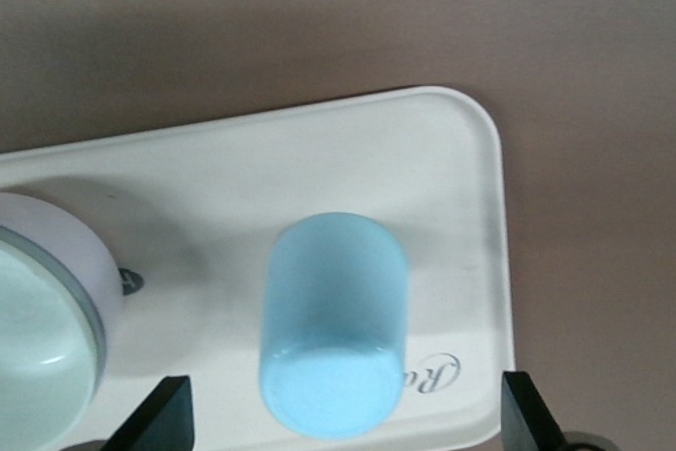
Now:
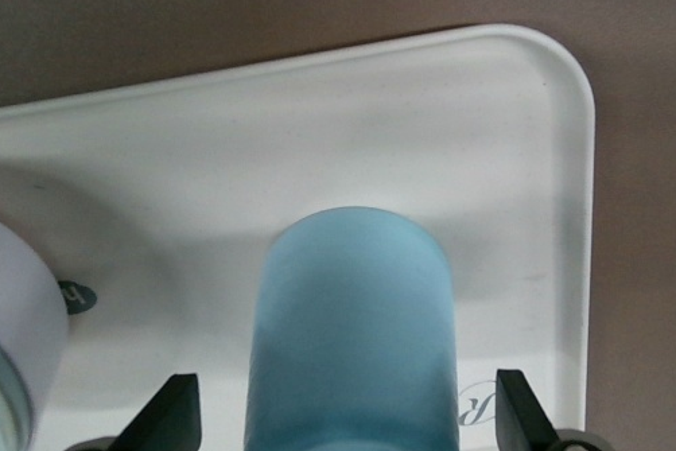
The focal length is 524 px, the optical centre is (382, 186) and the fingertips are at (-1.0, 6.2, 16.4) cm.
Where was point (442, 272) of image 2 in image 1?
[400, 260]
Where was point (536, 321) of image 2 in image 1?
[474, 302]
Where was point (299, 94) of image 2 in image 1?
[296, 132]
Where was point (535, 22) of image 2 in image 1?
[458, 84]
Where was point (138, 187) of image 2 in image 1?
[182, 197]
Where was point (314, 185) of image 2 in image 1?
[307, 196]
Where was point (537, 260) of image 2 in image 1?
[471, 255]
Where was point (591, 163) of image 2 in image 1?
[502, 186]
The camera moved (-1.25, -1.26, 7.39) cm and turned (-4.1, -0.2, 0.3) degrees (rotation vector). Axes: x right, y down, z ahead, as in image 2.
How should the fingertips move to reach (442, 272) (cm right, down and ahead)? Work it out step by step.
Same point in image 1: (400, 260)
Lens distortion: small
With the camera's turn undone = (400, 260) rotated by (4.1, 0.2, -0.3) degrees = (402, 222)
Disparity in y = 222 - 272 = -50 px
Pixels from centre = 222 - 186 = 36 px
Depth = (focal length × move down - pixels from centre × move ahead) / disparity = (524 × (-1.26) - 36 × 7.39) / (-50) = (-660.24 - 266.04) / (-50) = -926.28 / (-50) = 18.5 cm
Right of the camera = (x - centre x) × depth / focal length = (442 - 382) × 18.5 / 524 = 2.1 cm
Down from the camera = (y - centre y) × depth / focal length = (272 - 186) × 18.5 / 524 = 3.0 cm
From the fingertips = (right, down, depth) - fingertips = (2.1, 3.0, 18.5) - (-1.0, 6.2, 16.4) = (3.1, -3.2, 2.1) cm
Between the fingers? no
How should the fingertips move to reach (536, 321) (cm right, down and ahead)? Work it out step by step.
Same point in image 1: (474, 302)
Lens distortion: small
With the camera's turn undone = (474, 302) rotated by (4.1, 0.2, -0.3) degrees = (475, 263)
Disparity in x = 475 - 536 = -61 px
Pixels from centre = 475 - 382 = 93 px
Depth = (focal length × move right - pixels from centre × move ahead) / disparity = (524 × (-1.25) - 93 × 7.39) / (-61) = (-655 - 687.27) / (-61) = -1342.27 / (-61) = 22.0 cm
Right of the camera = (x - centre x) × depth / focal length = (536 - 382) × 22.0 / 524 = 6.5 cm
Down from the camera = (y - centre y) × depth / focal length = (321 - 186) × 22.0 / 524 = 5.7 cm
From the fingertips = (right, down, depth) - fingertips = (6.5, 5.7, 22.0) - (-1.0, 6.2, 16.4) = (7.5, -0.5, 5.6) cm
Between the fingers? no
